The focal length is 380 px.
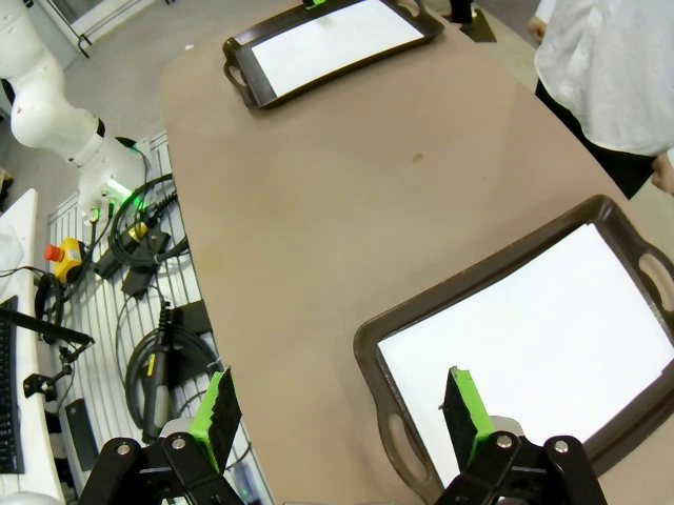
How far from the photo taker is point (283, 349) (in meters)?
0.456

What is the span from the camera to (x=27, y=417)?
58.3cm

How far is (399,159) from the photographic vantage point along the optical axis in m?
0.524

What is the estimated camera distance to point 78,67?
288.6cm

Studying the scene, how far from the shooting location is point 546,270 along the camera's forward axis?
41.2cm

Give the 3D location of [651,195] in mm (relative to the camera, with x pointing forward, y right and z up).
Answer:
(1270, 1402, 296)

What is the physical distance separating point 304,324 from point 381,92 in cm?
39.3

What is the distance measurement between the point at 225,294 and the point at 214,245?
0.267 ft

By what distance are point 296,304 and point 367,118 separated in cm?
30.9

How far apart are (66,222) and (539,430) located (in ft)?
3.701

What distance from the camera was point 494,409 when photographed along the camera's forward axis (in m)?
0.369

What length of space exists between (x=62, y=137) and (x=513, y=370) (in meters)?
0.855

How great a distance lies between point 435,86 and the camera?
0.563 metres

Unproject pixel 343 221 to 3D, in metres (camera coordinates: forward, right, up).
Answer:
(0.505, 0.007, 0.053)

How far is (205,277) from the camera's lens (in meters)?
0.522

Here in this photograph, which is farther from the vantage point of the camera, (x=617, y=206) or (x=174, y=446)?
(x=617, y=206)

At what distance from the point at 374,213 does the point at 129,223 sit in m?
0.589

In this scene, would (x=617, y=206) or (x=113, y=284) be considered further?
(x=113, y=284)

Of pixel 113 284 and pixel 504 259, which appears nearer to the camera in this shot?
pixel 504 259

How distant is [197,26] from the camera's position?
247.1cm

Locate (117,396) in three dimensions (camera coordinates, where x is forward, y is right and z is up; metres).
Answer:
(0.642, -0.446, -0.272)

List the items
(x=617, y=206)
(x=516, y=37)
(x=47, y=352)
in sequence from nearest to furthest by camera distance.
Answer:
(x=617, y=206) < (x=47, y=352) < (x=516, y=37)

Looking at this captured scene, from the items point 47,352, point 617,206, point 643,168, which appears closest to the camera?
point 617,206
